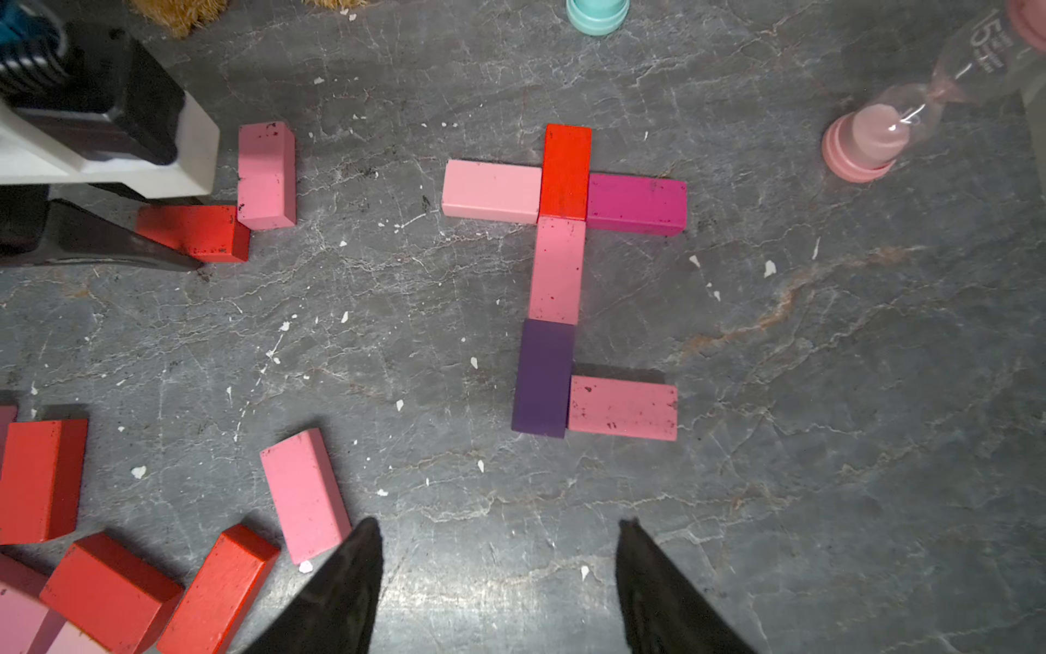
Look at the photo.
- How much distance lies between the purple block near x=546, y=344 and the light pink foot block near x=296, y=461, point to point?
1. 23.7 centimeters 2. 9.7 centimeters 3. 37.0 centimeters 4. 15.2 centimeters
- 4
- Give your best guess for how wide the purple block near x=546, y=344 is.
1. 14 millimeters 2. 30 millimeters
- 2
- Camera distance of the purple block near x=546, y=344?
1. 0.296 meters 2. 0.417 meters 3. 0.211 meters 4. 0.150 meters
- 3
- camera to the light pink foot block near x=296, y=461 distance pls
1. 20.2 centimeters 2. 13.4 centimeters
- 1
